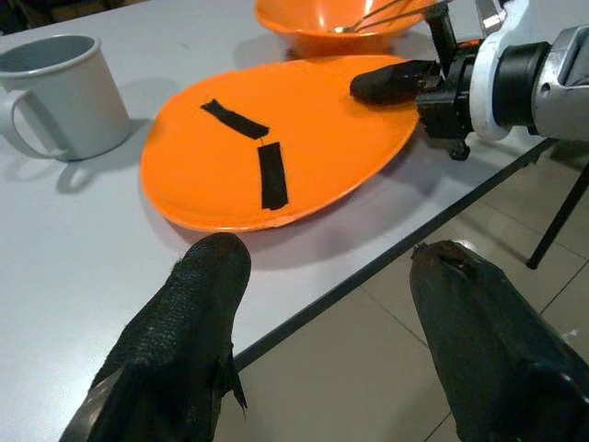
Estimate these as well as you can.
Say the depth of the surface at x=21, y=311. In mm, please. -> Its depth is about 223 millimetres.
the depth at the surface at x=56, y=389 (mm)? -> Approximately 188 millimetres.
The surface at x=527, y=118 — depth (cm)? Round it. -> It's about 21 centimetres away.
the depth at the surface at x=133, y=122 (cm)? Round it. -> 37 centimetres from the camera.
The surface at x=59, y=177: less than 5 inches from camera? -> No.
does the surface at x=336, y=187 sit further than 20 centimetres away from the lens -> Yes.
